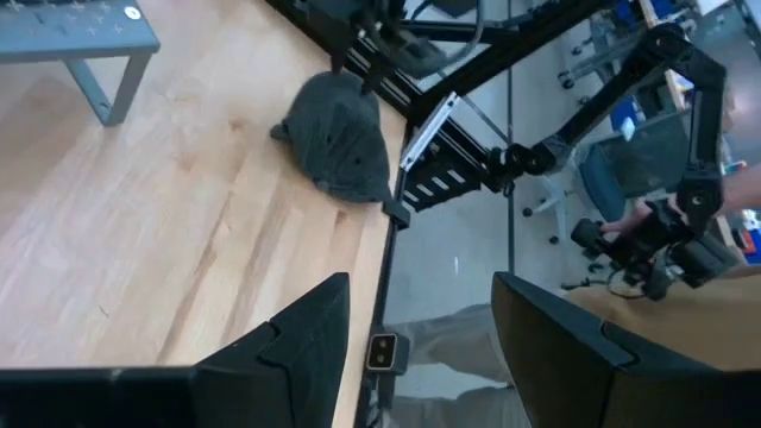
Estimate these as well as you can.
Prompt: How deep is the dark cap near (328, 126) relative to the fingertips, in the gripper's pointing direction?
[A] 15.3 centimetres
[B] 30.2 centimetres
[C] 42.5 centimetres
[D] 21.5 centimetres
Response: [C] 42.5 centimetres

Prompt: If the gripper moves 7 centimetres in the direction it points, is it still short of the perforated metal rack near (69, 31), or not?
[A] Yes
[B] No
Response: [A] Yes

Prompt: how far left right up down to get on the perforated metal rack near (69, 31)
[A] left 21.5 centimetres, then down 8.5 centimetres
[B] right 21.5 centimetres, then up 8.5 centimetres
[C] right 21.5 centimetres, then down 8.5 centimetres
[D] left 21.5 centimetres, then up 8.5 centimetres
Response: [D] left 21.5 centimetres, then up 8.5 centimetres

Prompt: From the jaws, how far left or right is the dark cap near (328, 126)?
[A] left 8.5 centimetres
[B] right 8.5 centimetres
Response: [A] left 8.5 centimetres

